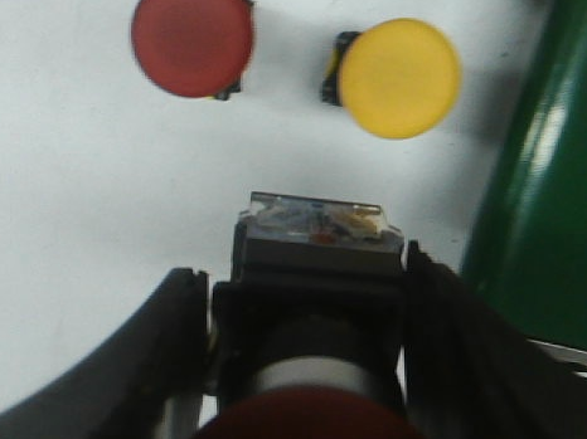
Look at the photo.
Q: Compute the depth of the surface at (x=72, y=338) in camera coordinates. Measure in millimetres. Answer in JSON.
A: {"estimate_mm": 293}
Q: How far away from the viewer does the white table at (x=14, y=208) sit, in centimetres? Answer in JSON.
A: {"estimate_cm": 27.7}
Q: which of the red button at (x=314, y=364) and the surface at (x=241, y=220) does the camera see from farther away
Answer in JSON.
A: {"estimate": "surface at (x=241, y=220)"}
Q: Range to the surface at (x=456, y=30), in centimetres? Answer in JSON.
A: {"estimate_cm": 25.9}
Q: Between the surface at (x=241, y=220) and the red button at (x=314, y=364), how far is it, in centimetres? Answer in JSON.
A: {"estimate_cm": 4.1}
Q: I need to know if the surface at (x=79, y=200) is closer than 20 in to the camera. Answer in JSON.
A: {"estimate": true}
